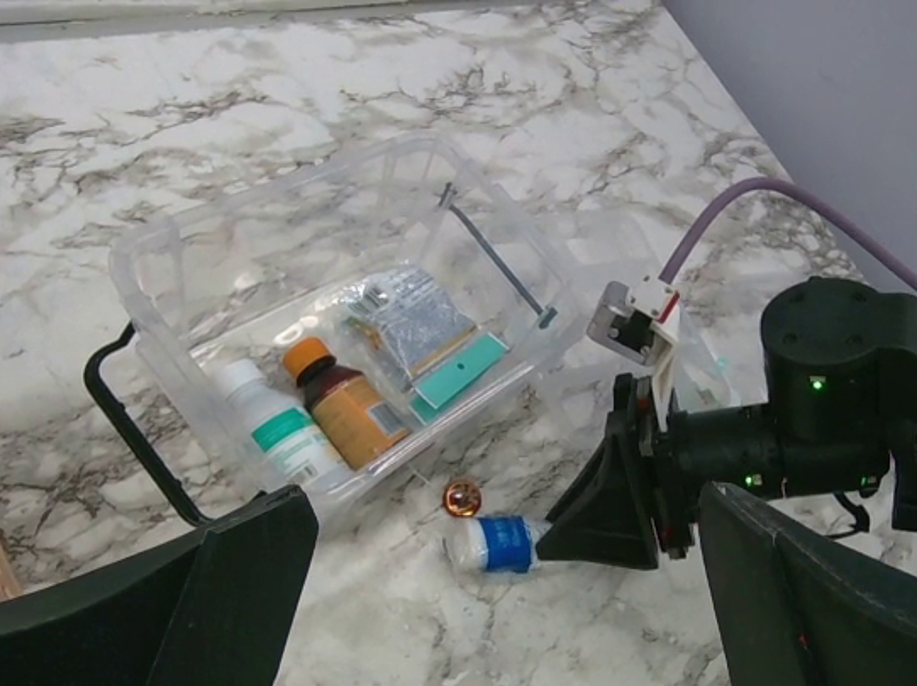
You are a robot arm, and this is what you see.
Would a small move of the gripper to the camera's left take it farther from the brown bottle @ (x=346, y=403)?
No.
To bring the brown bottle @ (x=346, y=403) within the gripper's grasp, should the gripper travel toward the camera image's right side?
No.
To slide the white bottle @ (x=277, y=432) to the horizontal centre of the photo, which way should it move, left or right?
Right.
